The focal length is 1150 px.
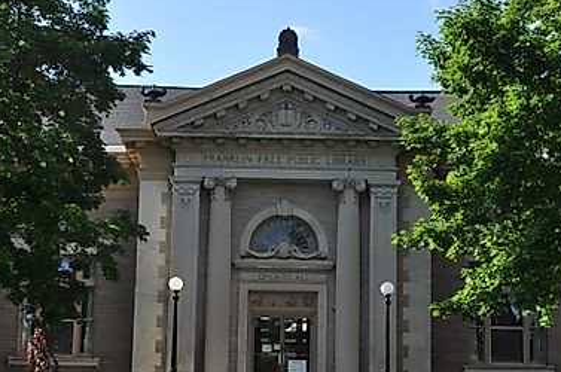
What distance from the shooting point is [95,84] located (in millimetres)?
21303

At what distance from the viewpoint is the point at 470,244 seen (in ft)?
70.6

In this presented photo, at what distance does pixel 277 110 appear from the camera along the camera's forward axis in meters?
30.4

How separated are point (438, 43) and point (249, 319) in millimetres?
10756

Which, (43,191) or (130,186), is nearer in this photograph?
(43,191)

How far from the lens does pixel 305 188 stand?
99.7 feet

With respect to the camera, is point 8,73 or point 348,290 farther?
point 348,290

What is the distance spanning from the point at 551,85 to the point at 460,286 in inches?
476

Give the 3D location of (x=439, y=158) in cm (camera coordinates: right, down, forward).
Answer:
(312, -54, 2243)

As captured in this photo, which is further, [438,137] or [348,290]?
[348,290]

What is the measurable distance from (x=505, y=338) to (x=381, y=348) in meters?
3.94

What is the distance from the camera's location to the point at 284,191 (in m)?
30.4

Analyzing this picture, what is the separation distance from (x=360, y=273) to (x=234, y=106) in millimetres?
5500

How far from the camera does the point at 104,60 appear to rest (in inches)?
842

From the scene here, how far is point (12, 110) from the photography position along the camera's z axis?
19839 millimetres

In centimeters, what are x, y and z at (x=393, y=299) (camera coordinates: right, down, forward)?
(293, 295, 2960)

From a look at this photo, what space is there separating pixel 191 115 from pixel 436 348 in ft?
29.7

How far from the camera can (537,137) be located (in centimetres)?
1943

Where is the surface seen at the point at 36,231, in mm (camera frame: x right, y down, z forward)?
(-4169, 777, 19700)

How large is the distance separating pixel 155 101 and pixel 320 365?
27.4 feet

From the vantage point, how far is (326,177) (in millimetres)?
30140
